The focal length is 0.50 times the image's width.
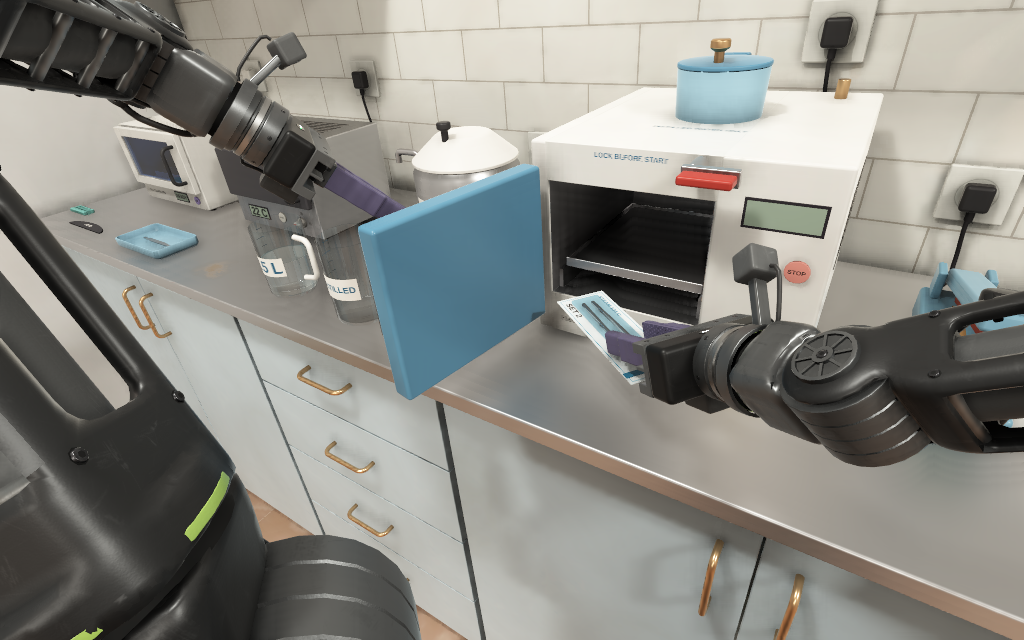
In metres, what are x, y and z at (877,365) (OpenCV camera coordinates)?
(0.197, 0.025, 0.285)

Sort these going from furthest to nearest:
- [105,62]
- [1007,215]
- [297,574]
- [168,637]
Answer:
[1007,215] → [105,62] → [297,574] → [168,637]

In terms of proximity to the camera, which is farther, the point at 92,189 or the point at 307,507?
the point at 92,189

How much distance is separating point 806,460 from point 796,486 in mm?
42

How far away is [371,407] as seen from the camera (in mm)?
917

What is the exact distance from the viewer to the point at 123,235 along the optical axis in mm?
1247

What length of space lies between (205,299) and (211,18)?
1056 mm

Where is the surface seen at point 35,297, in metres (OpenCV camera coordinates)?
(-1.360, -0.064, 1.509)

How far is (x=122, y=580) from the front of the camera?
15.3 cm

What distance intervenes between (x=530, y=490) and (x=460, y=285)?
338 millimetres

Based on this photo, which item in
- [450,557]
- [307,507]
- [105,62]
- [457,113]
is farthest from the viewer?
[307,507]

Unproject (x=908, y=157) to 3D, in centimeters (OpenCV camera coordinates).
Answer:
(61.0, -25.0, 81.4)

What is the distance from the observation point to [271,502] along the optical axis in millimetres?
1549

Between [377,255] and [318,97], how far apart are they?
3.848ft

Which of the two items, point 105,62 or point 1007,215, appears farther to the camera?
point 1007,215

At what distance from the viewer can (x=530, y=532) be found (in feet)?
2.71

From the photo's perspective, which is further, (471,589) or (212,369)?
(212,369)

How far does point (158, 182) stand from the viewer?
144.5 cm

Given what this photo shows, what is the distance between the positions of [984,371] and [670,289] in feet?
1.68

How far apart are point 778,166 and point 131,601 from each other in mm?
581

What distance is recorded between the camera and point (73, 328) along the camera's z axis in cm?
160.4

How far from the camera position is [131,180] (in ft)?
5.37

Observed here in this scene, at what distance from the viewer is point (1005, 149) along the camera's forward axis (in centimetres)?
74.9
